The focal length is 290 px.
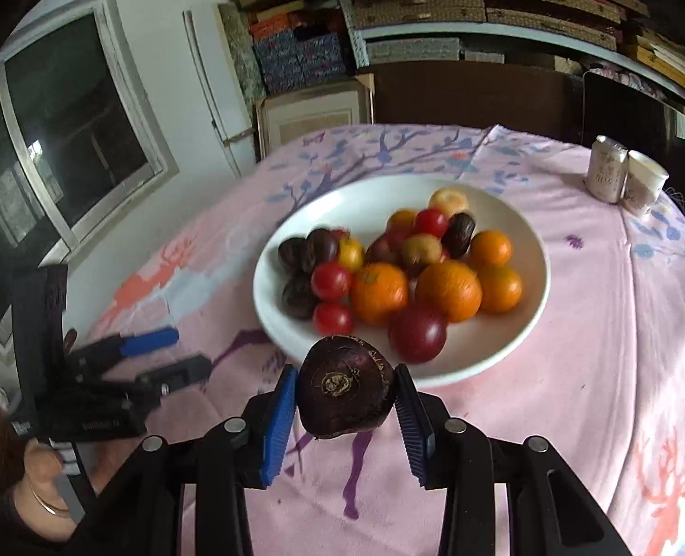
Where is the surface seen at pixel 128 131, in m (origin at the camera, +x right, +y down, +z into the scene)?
(-0.964, -0.691, 0.898)

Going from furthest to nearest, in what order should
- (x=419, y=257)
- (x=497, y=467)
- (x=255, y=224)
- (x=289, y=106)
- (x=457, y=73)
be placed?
(x=289, y=106) → (x=457, y=73) → (x=255, y=224) → (x=419, y=257) → (x=497, y=467)

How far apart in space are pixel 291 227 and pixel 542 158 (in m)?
0.439

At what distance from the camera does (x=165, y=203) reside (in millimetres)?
1090

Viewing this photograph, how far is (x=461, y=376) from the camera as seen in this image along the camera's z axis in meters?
0.143

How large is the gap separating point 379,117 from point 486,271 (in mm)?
1139

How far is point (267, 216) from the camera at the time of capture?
391mm

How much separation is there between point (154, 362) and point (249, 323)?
0.391 feet

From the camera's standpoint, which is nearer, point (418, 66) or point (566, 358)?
point (566, 358)

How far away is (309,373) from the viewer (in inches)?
4.56

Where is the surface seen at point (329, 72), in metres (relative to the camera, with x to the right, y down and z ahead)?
(-0.069, -1.014, 1.136)

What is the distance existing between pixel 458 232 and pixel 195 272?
0.306m

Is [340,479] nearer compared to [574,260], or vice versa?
[340,479]

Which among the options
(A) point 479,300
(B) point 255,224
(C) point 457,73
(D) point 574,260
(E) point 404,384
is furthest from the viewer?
(C) point 457,73

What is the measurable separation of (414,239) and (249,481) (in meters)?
0.185

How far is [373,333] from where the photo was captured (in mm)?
207

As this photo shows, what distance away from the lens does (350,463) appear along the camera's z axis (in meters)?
0.150

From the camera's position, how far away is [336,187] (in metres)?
0.410

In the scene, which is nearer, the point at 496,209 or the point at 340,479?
the point at 340,479

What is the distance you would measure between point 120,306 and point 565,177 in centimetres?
69.8

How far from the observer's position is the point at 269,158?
57.9cm

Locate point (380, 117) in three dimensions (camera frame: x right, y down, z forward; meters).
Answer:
(0.158, -0.699, 1.091)

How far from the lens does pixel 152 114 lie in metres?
0.911
